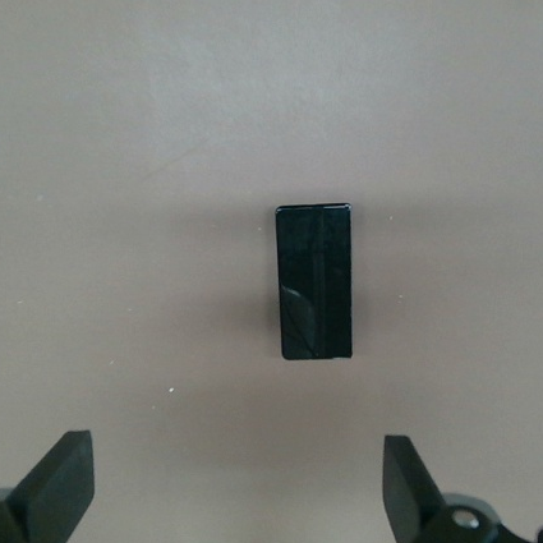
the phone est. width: 3 inches
